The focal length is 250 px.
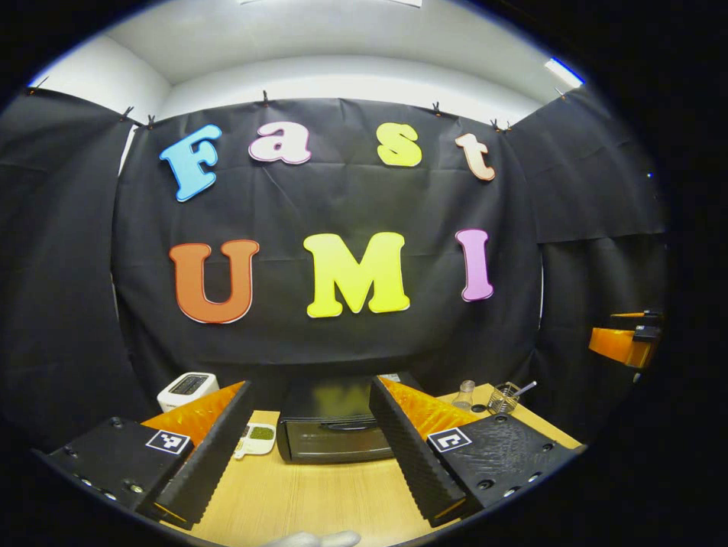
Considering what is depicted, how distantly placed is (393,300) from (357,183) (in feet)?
1.493

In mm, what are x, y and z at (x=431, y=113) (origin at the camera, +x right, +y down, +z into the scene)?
(357, -816, 862)

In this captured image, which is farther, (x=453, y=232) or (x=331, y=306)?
(x=453, y=232)

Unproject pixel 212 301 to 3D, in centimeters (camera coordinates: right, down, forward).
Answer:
(-45.4, 9.8, 63.2)

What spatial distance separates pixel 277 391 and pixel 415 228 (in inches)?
29.94

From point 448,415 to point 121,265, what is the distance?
90.7 cm

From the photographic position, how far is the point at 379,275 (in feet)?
2.540

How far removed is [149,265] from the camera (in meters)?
0.546

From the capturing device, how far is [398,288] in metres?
0.784

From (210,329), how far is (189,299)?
12.7cm

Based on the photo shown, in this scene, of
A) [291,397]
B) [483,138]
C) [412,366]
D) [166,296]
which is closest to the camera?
[291,397]

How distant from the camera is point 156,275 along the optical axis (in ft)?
1.838

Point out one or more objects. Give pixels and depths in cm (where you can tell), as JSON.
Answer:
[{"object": "white toaster", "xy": [187, 389], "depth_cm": 42.0}, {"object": "wooden bench", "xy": [301, 496]}, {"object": "wire holder", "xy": [503, 398]}, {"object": "small glass bottle", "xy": [464, 394]}, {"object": "electric oven", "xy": [335, 438], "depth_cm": 36.2}]

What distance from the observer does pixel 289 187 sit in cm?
73.1

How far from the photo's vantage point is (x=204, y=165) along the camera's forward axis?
0.647m

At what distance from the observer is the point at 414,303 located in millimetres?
787

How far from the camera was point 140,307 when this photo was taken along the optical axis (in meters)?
0.523
